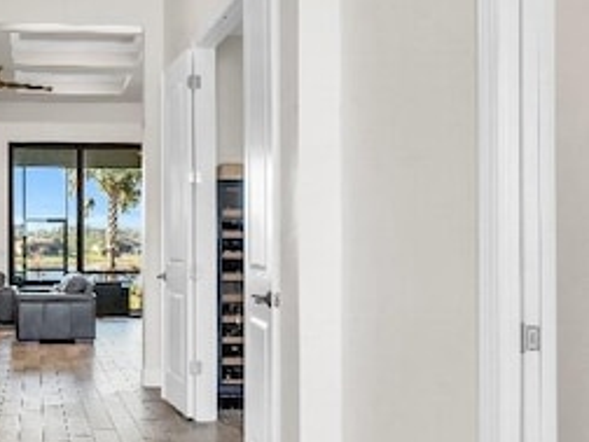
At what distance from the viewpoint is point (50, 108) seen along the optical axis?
12.5 metres

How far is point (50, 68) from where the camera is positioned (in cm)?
1018

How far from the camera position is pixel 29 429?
207 inches

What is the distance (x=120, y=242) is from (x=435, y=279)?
11734 millimetres

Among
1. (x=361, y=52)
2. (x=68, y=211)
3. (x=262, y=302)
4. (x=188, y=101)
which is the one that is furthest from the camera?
(x=68, y=211)

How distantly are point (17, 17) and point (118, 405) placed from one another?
2.69 metres

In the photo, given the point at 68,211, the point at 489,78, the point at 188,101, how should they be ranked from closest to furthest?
the point at 489,78
the point at 188,101
the point at 68,211

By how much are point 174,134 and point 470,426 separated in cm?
394

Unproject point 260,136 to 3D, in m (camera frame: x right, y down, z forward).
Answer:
(-0.14, -0.33, 3.86)

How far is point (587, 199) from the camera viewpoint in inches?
138

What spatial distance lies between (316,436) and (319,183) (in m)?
0.80

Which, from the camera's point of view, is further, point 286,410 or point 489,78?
point 286,410

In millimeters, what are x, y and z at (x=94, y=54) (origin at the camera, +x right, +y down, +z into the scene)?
(-2052, -1715, 9880)

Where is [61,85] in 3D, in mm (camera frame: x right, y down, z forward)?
(-2822, -1660, 11611)

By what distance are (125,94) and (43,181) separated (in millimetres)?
1859

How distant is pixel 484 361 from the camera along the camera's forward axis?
221cm

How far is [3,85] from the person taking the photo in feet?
30.9

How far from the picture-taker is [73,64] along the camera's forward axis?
998cm

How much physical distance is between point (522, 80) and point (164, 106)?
425 cm

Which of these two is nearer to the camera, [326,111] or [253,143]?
[326,111]

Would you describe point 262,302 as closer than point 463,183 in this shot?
No

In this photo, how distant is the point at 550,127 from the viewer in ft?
7.24

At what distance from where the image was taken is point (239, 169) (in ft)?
19.0
